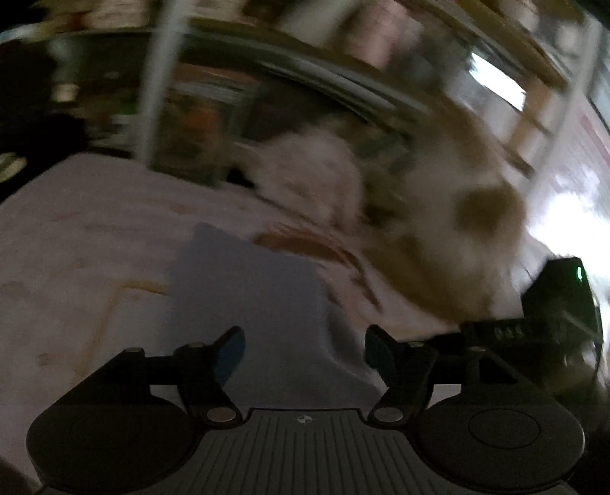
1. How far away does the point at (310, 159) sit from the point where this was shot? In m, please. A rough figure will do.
approx. 0.49 metres
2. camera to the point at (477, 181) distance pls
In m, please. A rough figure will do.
approx. 0.39 metres
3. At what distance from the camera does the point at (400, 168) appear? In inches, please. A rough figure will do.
approx. 26 inches
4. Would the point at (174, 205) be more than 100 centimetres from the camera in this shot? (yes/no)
no
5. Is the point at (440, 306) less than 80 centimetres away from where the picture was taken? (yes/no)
yes
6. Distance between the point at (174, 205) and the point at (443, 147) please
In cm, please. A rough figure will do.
approx. 47 centimetres
